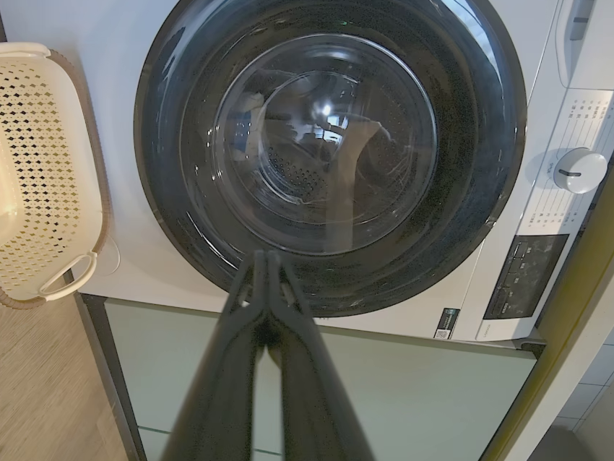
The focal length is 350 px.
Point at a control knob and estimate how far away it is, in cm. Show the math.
Pixel: (579, 170)
Opposite edges: (557, 161), (601, 180)
Span in pixels = sqrt((601 - 557)^2 + (180 - 161)^2) = 48 px
Actual span: about 5.6 cm
Depth = focal length * actual span / span in pixels = 350 * 5.6 / 48 = 40.8 cm
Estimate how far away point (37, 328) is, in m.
0.607
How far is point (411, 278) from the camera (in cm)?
46.8
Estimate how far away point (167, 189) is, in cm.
47.9
